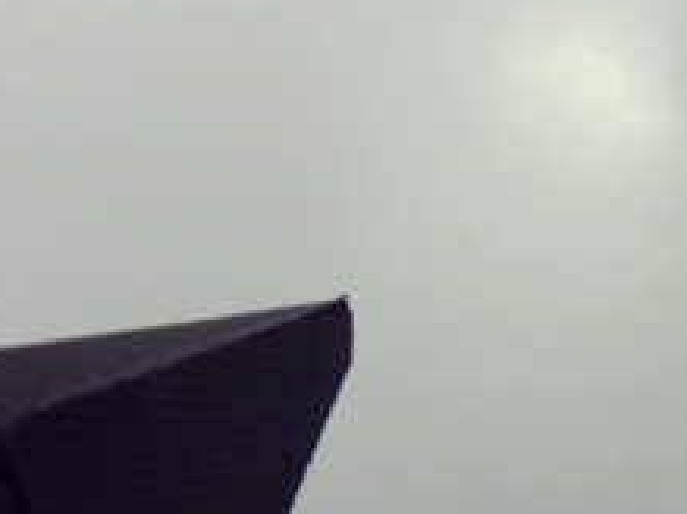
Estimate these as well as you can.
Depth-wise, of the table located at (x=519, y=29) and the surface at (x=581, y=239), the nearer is the surface at (x=581, y=239).
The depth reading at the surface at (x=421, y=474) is 23 cm.
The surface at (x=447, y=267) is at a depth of 25 cm.
